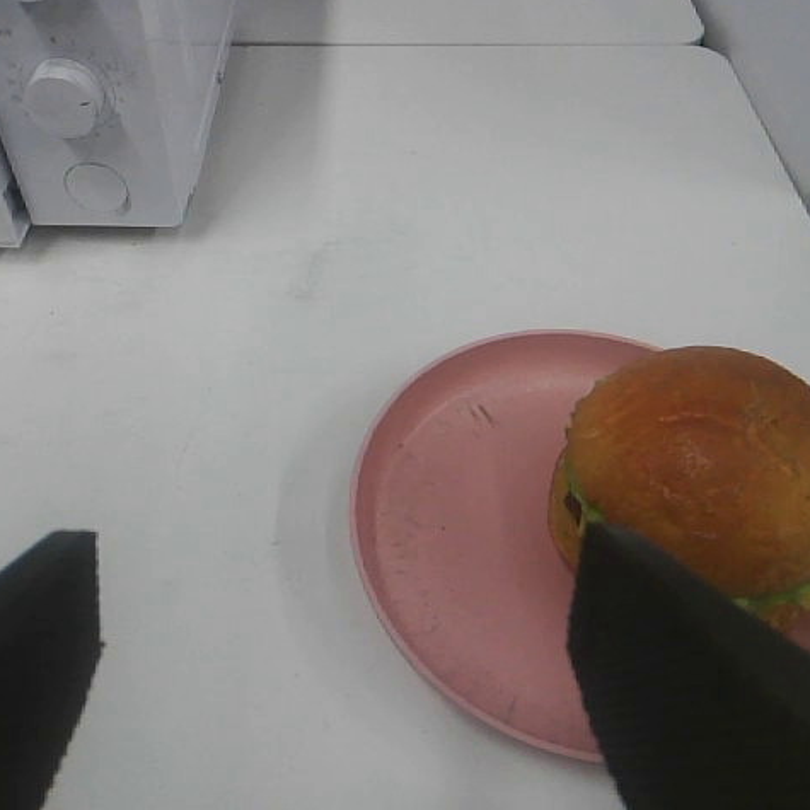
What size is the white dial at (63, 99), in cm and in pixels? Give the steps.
Real span ≈ 4.0 cm
Endpoints: (47, 132), (81, 65)
Apparent span = √((81 - 47)² + (132 - 65)²) = 75 px
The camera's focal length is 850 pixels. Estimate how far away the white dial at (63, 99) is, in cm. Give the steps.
Distance from the camera = focal length × real span / apparent span = 850 × 4.0 / 75 = 45.3 cm
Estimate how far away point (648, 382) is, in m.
0.314
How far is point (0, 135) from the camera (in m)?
0.476
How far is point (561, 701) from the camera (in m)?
0.343
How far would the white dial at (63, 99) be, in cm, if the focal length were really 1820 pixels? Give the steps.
Distance from the camera = focal length × real span / apparent span = 1820 × 4.0 / 75 = 97.1 cm
